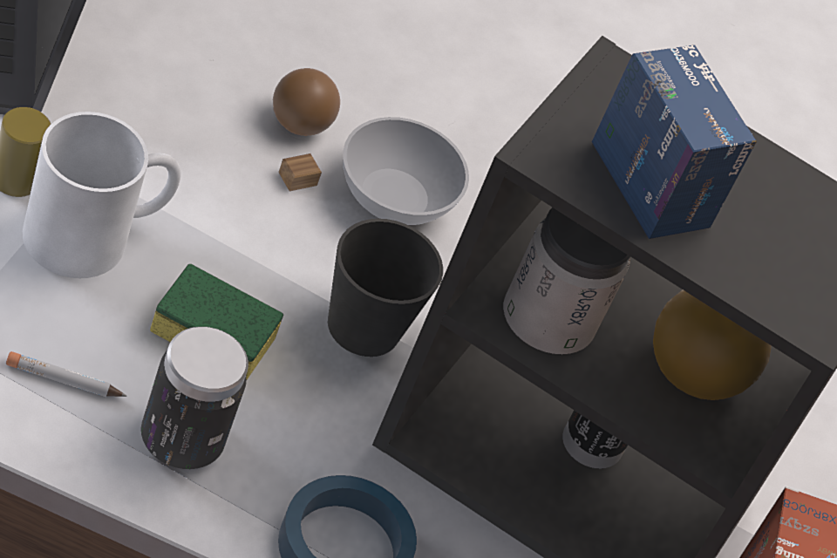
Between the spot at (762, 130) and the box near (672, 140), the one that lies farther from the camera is the spot at (762, 130).
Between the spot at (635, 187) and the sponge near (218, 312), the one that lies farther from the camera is the sponge near (218, 312).
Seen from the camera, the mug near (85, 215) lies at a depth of 1.89 metres.
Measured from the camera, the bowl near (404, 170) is 2.10 metres away.
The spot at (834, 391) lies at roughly 2.08 metres from the camera.
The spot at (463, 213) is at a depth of 2.10 metres.
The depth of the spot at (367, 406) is 1.94 metres.
